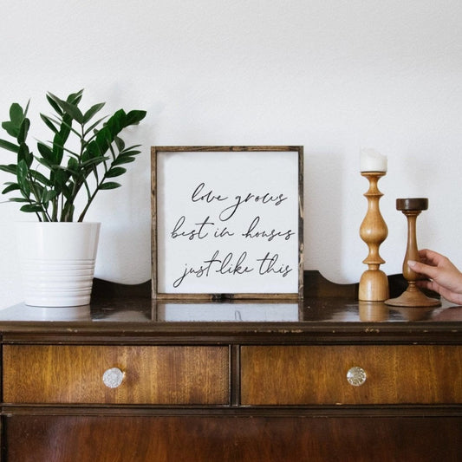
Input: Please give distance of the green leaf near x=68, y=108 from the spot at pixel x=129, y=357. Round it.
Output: 2 feet.
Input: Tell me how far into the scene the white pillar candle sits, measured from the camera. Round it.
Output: 6 feet.
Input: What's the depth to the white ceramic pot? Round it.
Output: 6 feet.
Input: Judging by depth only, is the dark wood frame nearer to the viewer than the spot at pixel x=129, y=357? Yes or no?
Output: No.
